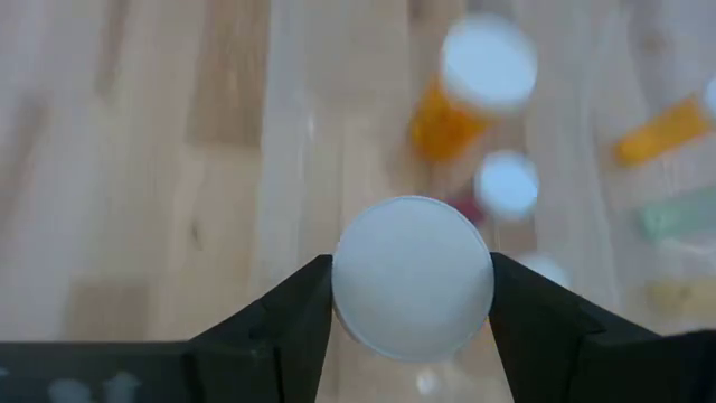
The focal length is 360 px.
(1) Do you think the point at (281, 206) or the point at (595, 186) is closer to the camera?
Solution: The point at (281, 206)
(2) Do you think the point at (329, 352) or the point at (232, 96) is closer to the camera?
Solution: The point at (329, 352)
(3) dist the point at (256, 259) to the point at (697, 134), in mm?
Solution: 250 mm
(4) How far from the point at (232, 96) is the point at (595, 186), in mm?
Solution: 244 mm
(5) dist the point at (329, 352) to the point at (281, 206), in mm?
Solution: 83 mm
